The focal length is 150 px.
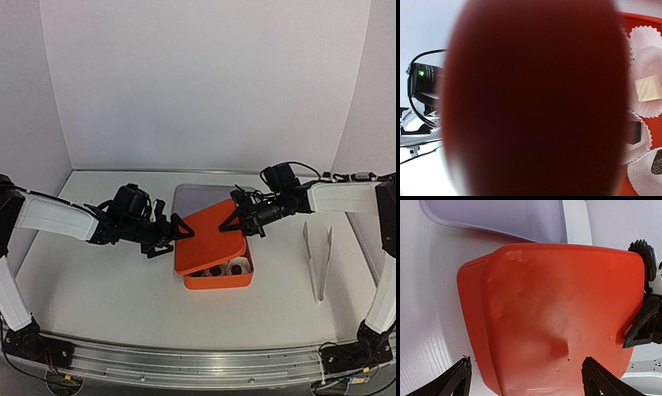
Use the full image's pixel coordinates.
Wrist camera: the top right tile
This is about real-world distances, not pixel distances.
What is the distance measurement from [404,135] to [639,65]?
576mm

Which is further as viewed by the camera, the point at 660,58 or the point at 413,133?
the point at 413,133

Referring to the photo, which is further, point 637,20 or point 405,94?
point 405,94

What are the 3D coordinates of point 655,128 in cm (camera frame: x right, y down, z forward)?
(12.6, 3.2, 11.8)

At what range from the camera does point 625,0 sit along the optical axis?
129 mm

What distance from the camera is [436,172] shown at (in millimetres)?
786

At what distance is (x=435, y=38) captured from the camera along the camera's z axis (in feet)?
1.70

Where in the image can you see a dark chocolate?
(661, 162)

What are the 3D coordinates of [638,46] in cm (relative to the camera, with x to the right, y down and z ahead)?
(10.3, -5.0, 11.7)

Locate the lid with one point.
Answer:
[535, 95]

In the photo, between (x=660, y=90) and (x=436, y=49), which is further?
(x=436, y=49)

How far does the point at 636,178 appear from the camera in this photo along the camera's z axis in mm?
140

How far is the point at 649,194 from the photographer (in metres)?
0.12

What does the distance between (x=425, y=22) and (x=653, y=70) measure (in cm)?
70.8

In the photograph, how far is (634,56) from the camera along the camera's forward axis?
128 millimetres

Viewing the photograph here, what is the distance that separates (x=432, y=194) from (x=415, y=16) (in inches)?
39.65

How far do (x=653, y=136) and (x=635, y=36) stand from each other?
10.2cm

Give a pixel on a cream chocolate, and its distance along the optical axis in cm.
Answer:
[648,87], 12.0 cm

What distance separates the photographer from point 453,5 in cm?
48.4

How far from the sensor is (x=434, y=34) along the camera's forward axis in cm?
51.0
